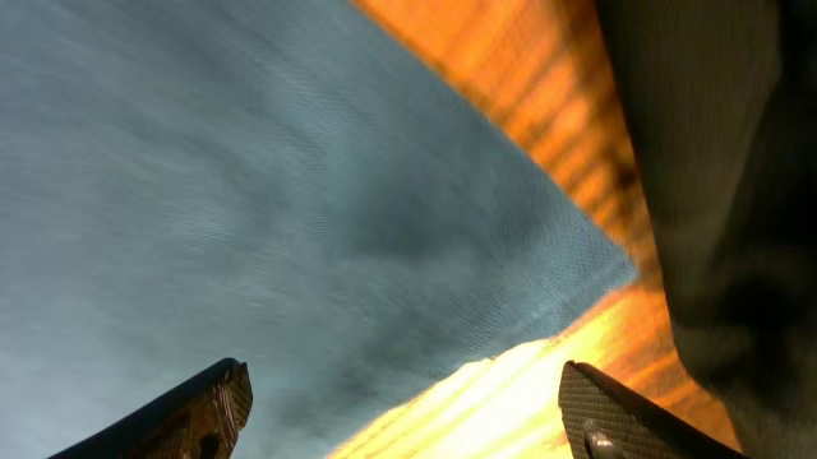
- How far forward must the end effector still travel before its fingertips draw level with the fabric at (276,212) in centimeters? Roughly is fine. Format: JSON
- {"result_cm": 3}
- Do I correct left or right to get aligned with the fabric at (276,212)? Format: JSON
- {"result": "left"}
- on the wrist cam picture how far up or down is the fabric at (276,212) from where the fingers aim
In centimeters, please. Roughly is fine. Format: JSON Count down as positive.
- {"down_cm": -3}
